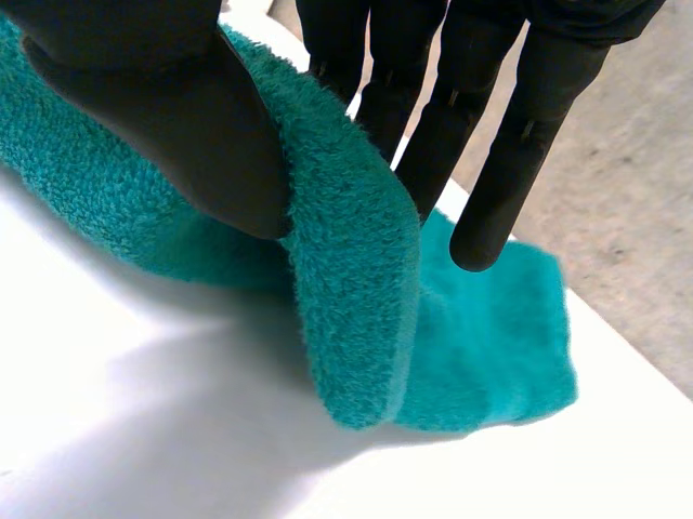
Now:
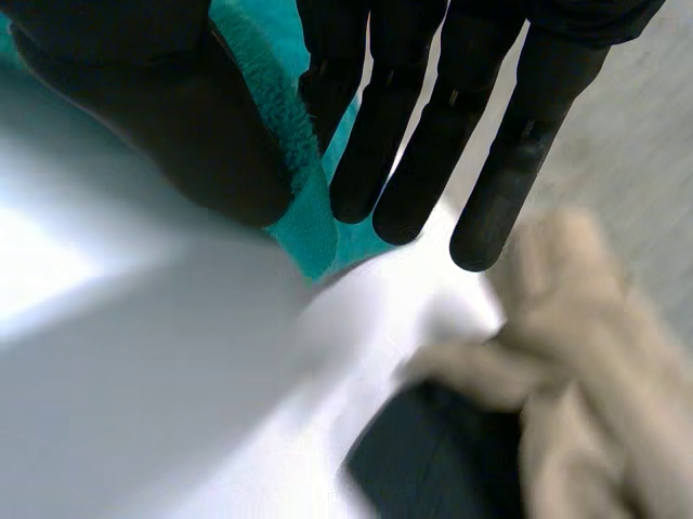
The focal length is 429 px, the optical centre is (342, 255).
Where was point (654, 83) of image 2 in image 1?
out of view
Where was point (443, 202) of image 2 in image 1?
[656, 371]
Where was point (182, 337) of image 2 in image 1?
out of view
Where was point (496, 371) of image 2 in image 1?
out of view
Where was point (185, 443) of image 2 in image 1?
out of view
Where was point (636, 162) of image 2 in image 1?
out of view
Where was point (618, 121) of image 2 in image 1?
out of view
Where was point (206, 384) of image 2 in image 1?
out of view
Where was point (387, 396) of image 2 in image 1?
out of view
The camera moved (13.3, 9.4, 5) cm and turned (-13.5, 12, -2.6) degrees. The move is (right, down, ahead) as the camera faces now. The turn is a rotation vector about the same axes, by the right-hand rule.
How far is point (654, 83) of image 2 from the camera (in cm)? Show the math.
Same point in image 1: out of view, so can't triangulate
Depth by eye: about 44.8 cm
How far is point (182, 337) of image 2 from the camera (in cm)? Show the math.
Same point in image 1: out of view, so can't triangulate
Depth by eye: about 20.0 cm
